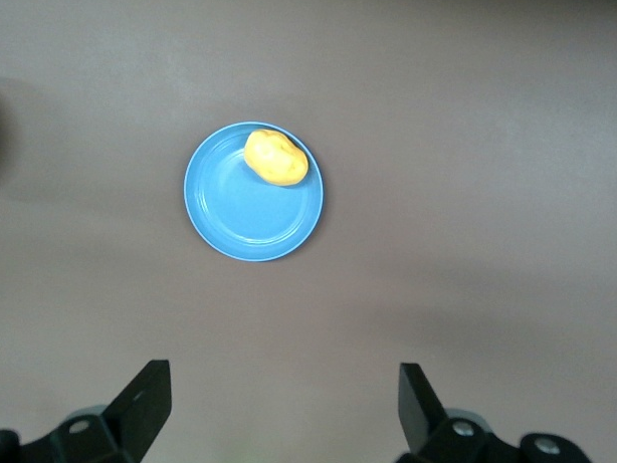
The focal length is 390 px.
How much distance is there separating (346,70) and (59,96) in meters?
0.418

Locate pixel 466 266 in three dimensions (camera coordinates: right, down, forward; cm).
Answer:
(23.7, 5.3, 57.8)

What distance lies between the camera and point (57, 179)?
58.8 cm

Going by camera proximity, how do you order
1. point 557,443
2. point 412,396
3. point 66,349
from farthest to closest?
point 66,349 > point 412,396 > point 557,443

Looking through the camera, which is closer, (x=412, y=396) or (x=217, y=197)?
(x=412, y=396)

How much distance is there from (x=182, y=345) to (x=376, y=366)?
1.021 feet

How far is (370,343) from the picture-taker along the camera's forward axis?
0.607 metres

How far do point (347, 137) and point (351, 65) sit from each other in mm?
98

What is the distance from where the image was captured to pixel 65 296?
62.1 centimetres

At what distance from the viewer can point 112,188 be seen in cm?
58.7

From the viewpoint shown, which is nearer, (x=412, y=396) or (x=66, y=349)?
(x=412, y=396)

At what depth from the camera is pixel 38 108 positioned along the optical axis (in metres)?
0.572

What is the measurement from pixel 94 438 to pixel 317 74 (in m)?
0.524

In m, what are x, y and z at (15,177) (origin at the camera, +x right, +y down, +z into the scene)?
(-0.445, -0.082, 0.591)

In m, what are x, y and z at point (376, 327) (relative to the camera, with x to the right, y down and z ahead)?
(0.105, 0.150, 0.602)

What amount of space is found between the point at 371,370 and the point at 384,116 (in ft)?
1.278

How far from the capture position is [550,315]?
58.4 cm

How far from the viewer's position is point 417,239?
22.66 inches

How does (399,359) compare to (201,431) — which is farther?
(201,431)

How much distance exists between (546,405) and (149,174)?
714mm

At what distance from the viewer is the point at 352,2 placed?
0.525 metres

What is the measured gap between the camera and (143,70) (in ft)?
1.820

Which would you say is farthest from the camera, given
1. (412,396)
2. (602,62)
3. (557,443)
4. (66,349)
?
(66,349)
